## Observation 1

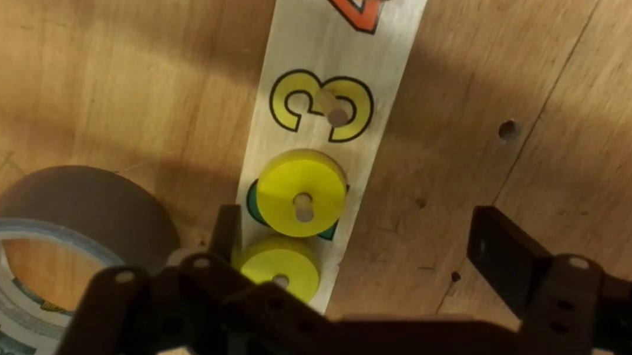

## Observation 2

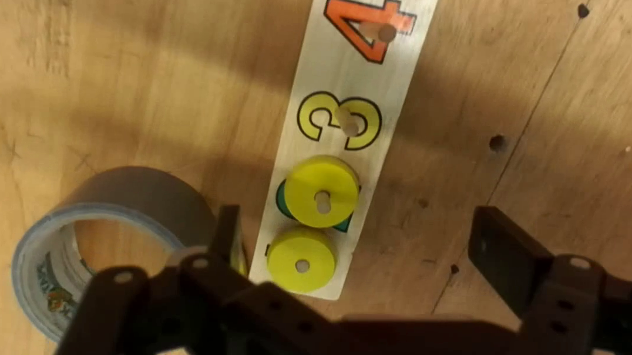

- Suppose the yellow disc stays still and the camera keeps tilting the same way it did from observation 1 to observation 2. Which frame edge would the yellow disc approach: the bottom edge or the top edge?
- the bottom edge
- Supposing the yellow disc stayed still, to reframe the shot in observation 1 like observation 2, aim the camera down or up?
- up
